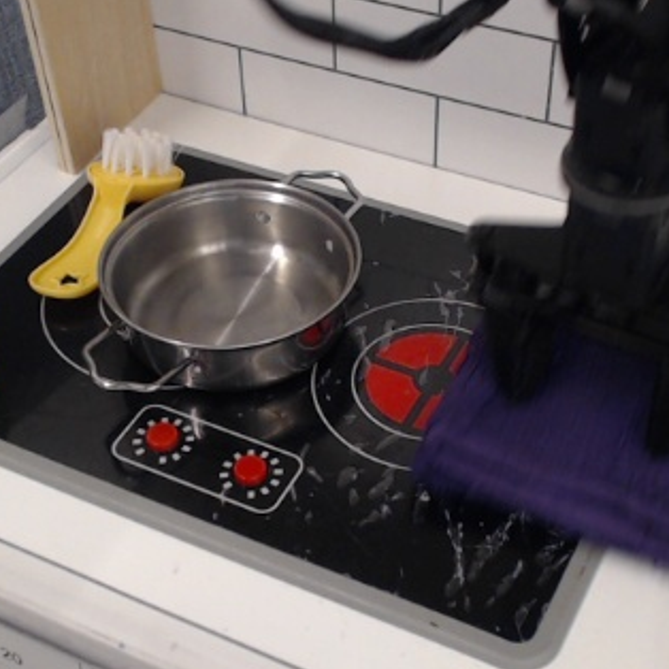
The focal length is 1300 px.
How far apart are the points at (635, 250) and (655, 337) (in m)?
0.043
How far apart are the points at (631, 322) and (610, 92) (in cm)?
9.5
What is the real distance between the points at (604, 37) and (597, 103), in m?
0.026
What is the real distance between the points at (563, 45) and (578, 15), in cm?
0.9
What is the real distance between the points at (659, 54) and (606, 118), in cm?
2.3
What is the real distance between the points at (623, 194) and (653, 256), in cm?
2.8
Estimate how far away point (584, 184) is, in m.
0.379
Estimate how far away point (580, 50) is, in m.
0.369
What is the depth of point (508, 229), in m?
0.436
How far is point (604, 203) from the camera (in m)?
0.373
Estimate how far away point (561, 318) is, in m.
0.438
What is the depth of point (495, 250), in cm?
43.0
